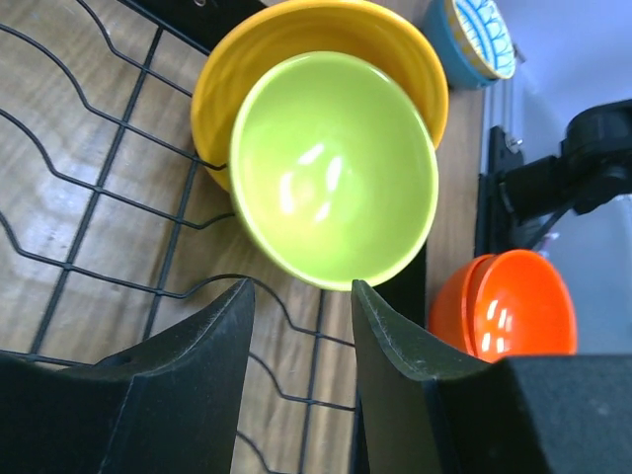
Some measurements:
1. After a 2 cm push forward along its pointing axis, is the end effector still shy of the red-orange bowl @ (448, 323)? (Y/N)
Y
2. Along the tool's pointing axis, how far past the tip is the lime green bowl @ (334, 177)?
0.079 m
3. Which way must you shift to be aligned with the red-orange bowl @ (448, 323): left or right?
right
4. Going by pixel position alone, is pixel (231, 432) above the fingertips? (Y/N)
N
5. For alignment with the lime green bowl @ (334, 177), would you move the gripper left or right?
right
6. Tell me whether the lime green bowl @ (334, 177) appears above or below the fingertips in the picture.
above
